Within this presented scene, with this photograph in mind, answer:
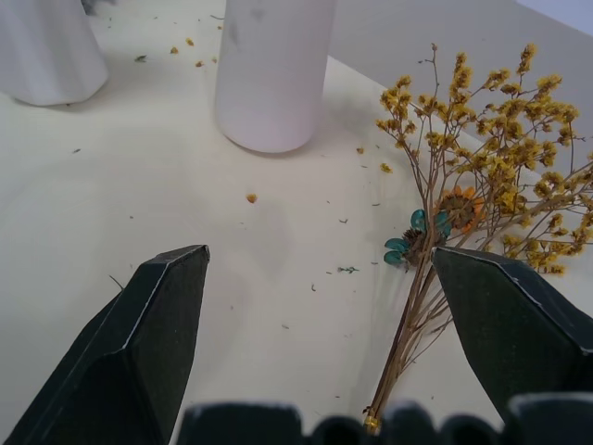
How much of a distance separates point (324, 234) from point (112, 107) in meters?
0.192

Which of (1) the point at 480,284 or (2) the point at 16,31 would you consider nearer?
(1) the point at 480,284

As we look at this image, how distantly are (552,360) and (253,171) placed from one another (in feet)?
0.781

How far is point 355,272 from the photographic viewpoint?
0.247 meters

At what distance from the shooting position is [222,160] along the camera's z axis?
0.278 m

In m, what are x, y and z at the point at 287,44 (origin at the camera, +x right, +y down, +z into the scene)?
(-0.003, -0.104, 0.214)

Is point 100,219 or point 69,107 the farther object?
point 69,107

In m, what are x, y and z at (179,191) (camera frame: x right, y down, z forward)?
(-0.078, -0.021, 0.253)

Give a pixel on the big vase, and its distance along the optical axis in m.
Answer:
(273, 69), 0.227 m

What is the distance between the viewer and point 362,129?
338 mm

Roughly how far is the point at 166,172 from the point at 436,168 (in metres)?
0.210

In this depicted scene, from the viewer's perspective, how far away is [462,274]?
0.089m

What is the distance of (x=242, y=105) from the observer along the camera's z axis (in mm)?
247

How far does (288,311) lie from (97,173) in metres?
0.157

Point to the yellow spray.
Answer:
(481, 185)

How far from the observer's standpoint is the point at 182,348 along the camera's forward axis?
81 mm

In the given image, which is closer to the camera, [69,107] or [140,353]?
[140,353]

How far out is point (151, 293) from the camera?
0.069 meters

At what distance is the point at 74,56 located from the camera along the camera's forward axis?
10.12 inches
